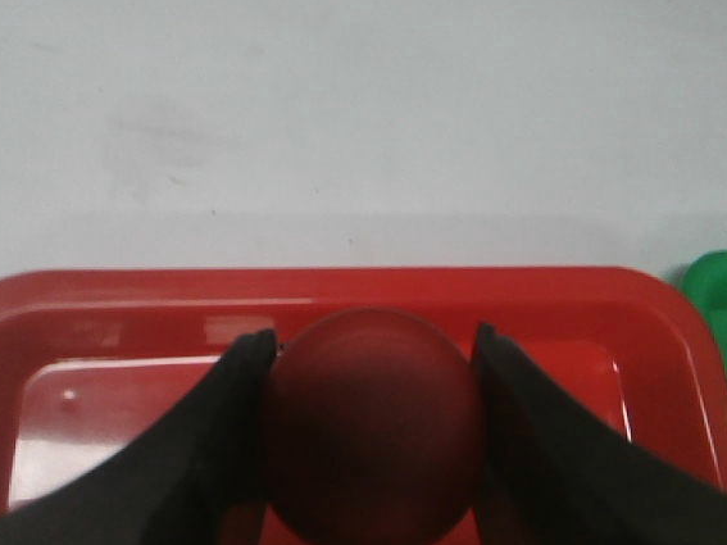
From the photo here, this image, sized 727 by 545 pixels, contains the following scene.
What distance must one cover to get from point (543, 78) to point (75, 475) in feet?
0.815

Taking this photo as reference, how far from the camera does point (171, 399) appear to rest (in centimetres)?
21.5

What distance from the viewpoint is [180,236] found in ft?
0.761

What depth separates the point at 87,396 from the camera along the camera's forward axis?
0.689 ft

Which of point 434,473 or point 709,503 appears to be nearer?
point 709,503

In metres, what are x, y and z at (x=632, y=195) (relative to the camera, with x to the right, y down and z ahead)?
(0.121, -0.035, 0.281)

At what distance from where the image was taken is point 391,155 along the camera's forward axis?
0.262 metres

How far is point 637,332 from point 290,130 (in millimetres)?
156

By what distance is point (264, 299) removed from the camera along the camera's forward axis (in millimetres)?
201

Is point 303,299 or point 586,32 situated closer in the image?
point 303,299

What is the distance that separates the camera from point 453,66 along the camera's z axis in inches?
11.12

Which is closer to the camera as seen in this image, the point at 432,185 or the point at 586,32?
the point at 432,185

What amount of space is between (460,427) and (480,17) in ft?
0.812

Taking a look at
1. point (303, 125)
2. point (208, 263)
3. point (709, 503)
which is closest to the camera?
point (709, 503)

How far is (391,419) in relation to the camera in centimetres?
9.5

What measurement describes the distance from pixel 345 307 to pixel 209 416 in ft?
0.408

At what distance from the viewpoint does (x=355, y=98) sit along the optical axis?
0.267m

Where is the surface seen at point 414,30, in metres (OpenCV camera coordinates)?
(0.024, -0.112, 0.284)

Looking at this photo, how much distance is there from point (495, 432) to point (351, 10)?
9.12 inches

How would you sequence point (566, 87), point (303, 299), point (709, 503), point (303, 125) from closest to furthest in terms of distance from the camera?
point (709, 503)
point (303, 299)
point (303, 125)
point (566, 87)

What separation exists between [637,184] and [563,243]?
51 mm

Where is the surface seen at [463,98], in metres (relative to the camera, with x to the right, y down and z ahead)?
(0.045, -0.078, 0.278)

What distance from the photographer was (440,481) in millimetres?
95
